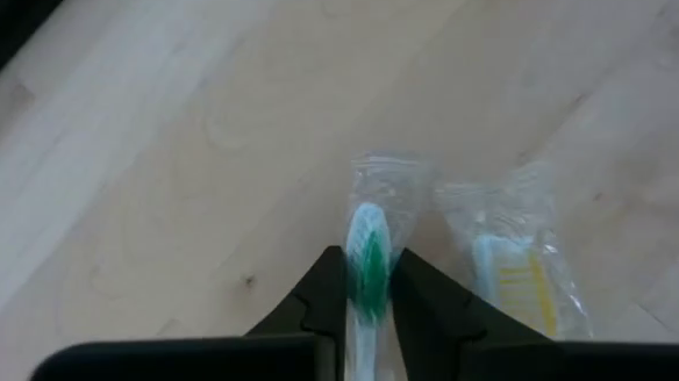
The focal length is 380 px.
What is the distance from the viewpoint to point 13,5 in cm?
13.2

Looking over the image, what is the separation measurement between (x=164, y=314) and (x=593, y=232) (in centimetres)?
13.5

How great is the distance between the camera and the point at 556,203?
4.36 inches

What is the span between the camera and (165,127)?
0.13 meters

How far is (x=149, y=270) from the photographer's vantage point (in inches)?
4.89

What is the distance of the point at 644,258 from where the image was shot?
0.11m

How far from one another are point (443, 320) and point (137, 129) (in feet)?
0.39

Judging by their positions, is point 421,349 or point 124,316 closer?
point 421,349

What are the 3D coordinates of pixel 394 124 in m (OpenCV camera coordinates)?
(0.017, -0.021, 0.119)

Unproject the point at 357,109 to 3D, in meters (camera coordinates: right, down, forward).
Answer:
(0.006, -0.026, 0.121)

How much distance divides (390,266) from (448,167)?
0.118ft

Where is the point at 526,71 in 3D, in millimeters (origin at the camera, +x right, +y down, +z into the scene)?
(57, -37, 116)

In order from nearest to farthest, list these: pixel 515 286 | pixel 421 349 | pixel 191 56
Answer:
pixel 421 349 < pixel 515 286 < pixel 191 56

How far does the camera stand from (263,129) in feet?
0.41

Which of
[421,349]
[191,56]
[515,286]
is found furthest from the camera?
[191,56]

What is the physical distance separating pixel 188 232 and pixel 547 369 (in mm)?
112

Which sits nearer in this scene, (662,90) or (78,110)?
(662,90)

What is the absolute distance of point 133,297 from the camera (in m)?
0.12

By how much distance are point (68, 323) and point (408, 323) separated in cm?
11.7

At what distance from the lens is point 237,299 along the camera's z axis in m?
0.12

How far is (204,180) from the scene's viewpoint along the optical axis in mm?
125

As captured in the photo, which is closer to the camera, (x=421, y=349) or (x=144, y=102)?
(x=421, y=349)

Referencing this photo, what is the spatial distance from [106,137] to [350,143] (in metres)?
0.09
